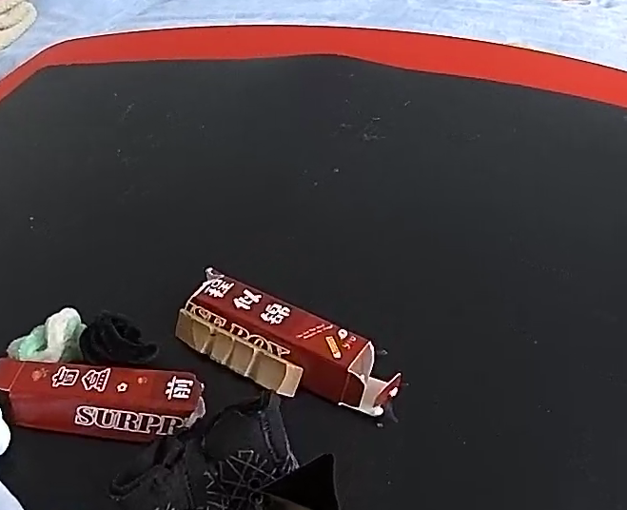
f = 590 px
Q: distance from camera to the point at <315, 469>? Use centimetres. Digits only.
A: 14.7
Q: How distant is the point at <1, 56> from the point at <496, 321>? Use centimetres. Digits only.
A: 72.5
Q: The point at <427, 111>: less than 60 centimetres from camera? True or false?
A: true
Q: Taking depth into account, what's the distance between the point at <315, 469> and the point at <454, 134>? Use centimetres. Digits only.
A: 24.8
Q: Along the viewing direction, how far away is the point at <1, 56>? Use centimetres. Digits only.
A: 67.5
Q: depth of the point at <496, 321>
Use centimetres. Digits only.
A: 23.1
